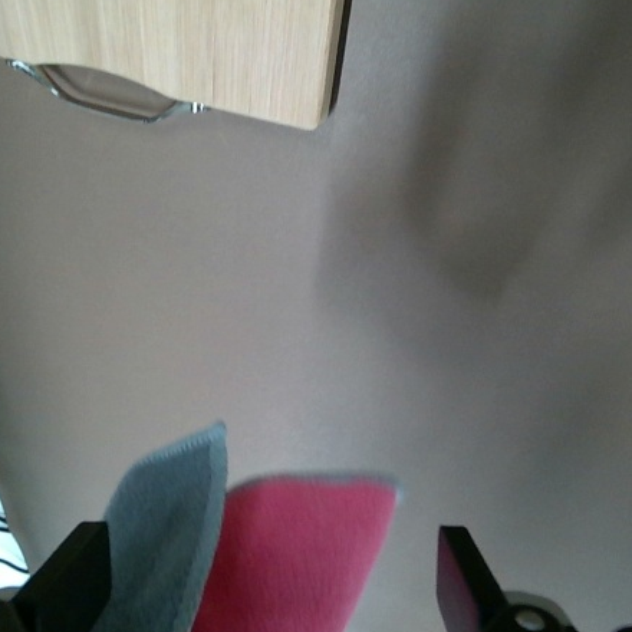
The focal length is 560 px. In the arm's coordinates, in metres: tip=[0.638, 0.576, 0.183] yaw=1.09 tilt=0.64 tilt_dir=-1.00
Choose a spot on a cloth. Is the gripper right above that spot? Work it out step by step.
Cloth: pixel (285, 576)
Where the gripper would land: (406, 249)
Gap right in the image ≈ 0.003 m
Gap up in the image ≈ -0.018 m
Image right, in the arm's axes = (cos(yaw), sin(yaw)) = (cos(1.09), sin(1.09)) = (0.462, 0.887)
Image up, in the arm's axes = (-sin(yaw), cos(yaw)) = (-0.887, 0.462)
Move = gap right * image right + gap up * image up = 0.003 * (0.462, 0.887) + (-0.018) * (-0.887, 0.462) = (0.017, -0.006) m
New position = tip + move = (0.638, 0.576) + (0.017, -0.006) = (0.655, 0.570) m
Length of the move = sqrt(0.017^2 + (-0.006)^2) = 0.018 m
Lined up (within 0.02 m)? 0.018 < 0.02, so yes
